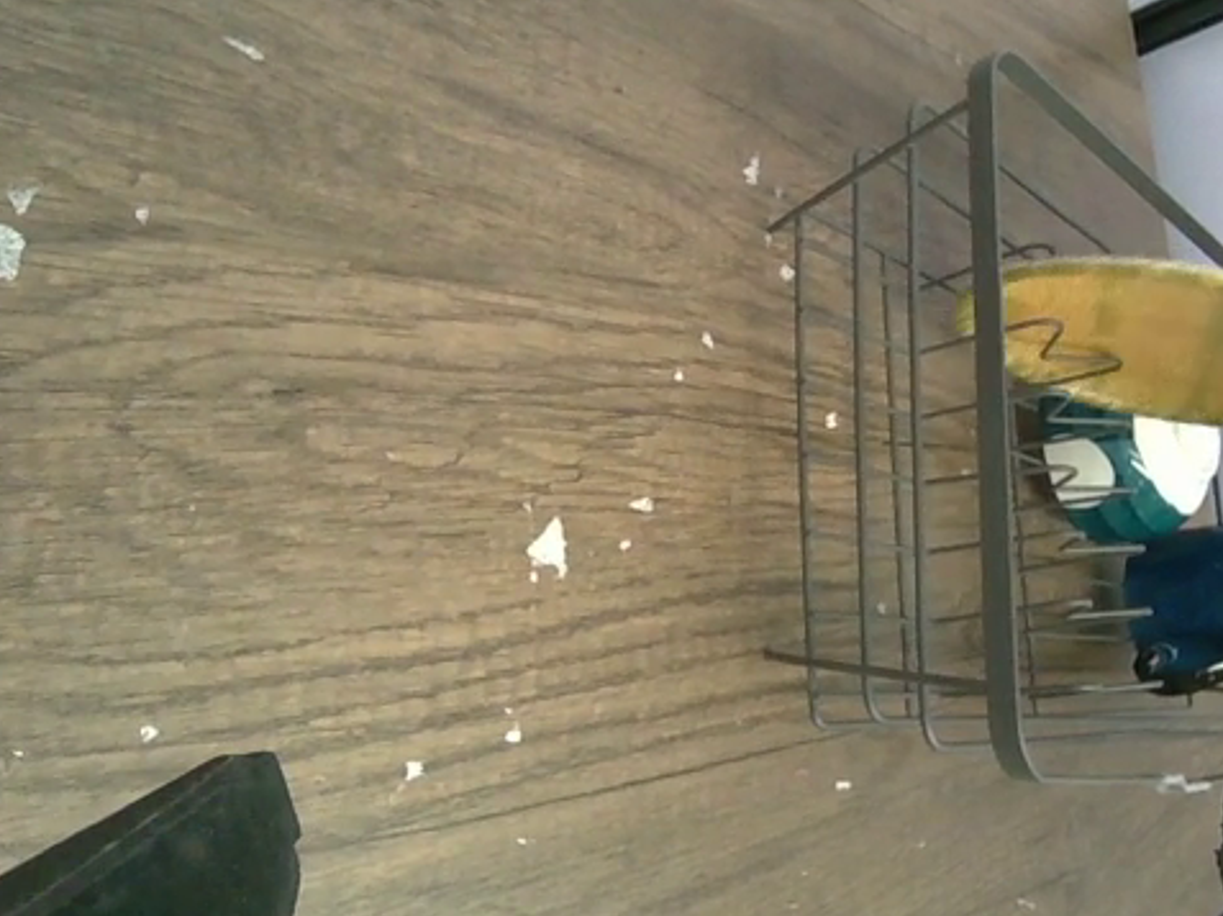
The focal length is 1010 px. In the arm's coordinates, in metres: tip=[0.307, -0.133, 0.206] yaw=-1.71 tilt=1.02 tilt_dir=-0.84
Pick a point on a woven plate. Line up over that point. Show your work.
Woven plate: at (1193, 332)
Spot straight below the gripper: (127, 762)
Error right in the image ~ 0.321 m
Error up in the image ~ 0.157 m
Image right, in the arm's axes = (cos(yaw), sin(yaw)) = (cos(-1.71), sin(-1.71)) = (-0.139, -0.990)
Image up, in the arm's axes = (-sin(yaw), cos(yaw)) = (0.990, -0.139)
Move = error right * image right + error up * image up = 0.321 * (-0.139, -0.990) + 0.157 * (0.990, -0.139) = (0.111, -0.340) m
Target = tip + move = (0.307, -0.133) + (0.111, -0.340) = (0.418, -0.473) m
Distance to move = sqrt(0.111**2 + (-0.340)**2) = 0.358 m
Lined up to begin with (within 0.02 m)? 0.358 >= 0.02, so no
